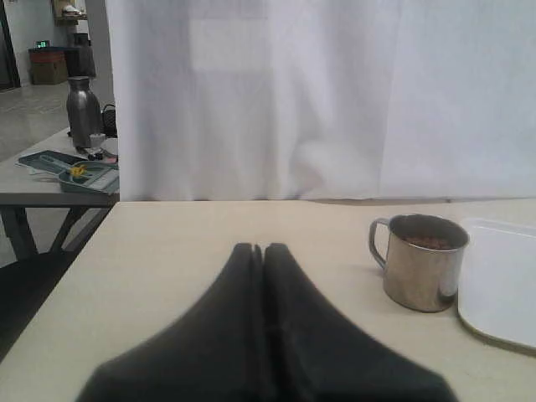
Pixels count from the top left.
lens-to-metal flask at (82, 102) distance: 102 centimetres
length of the metal flask at (82, 102): 18 centimetres
